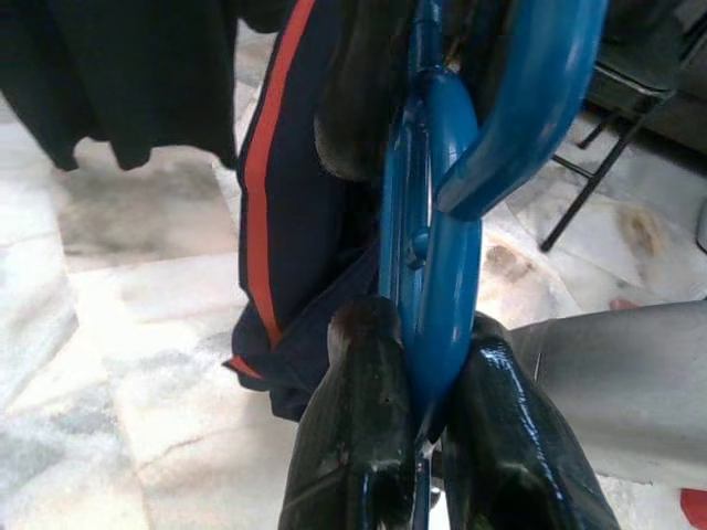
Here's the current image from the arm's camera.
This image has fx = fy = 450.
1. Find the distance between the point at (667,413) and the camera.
Maybe 22.4 cm.
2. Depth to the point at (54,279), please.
It's roughly 81.2 cm from the lens.
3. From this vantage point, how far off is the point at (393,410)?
Depth: 6.1 cm.
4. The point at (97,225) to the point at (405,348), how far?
Straight line: 96.7 cm.
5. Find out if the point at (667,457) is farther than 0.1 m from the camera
yes
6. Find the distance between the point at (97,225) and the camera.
It's about 87.8 cm away.
